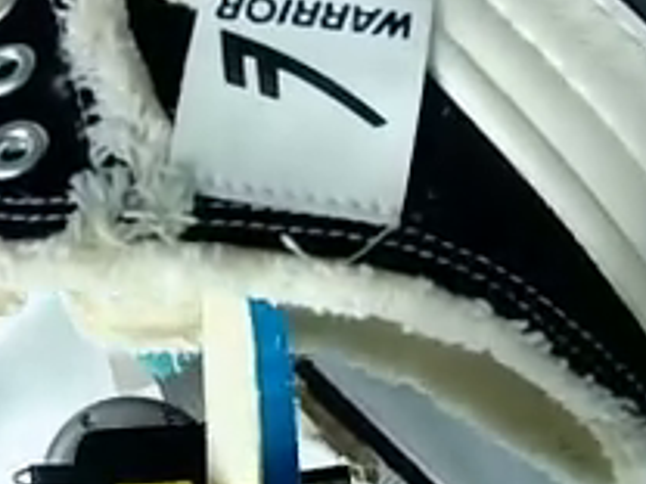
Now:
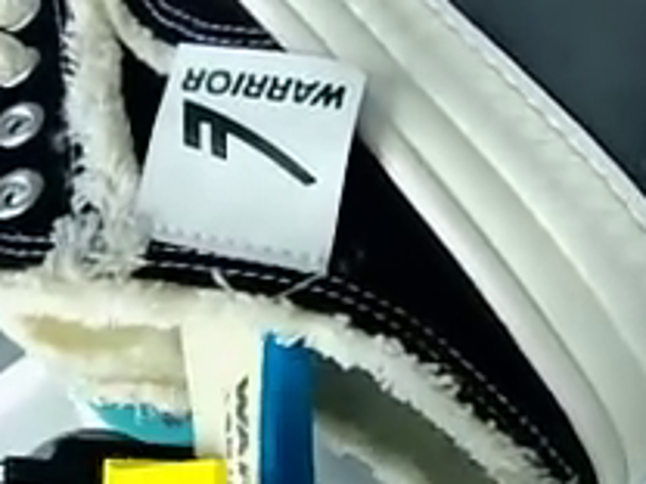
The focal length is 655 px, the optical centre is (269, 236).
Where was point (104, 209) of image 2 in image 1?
[132, 161]
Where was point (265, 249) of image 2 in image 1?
[330, 201]
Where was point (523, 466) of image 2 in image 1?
[622, 417]
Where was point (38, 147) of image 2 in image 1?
[35, 94]
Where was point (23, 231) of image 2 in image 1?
[32, 192]
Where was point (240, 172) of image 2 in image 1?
[296, 113]
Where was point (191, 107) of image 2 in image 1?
[230, 38]
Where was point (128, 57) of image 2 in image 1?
out of view
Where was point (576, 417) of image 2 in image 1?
out of view
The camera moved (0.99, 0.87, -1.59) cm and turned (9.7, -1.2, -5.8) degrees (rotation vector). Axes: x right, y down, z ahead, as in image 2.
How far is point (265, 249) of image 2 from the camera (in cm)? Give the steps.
Same point in image 1: (330, 201)
Lens distortion: small
Without the rotation = (330, 201) rotated by (-9.7, 1.2, 5.8) degrees = (342, 319)
Disparity in x = 342 - 265 = 77 px
Pixels from centre = 342 - 269 = 73 px
Depth = (focal length * move right - pixels from centre * move ahead) / disparity = (655 * 0.99 - 73 * (-1.59)) / 77 = (648.45 - (-116.07)) / 77 = 764.52 / 77 = 9.9 cm
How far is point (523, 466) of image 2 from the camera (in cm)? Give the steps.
Same point in image 1: (622, 417)
Lens distortion: too large to triangulate
Depth by eye ≈ 9.2 cm
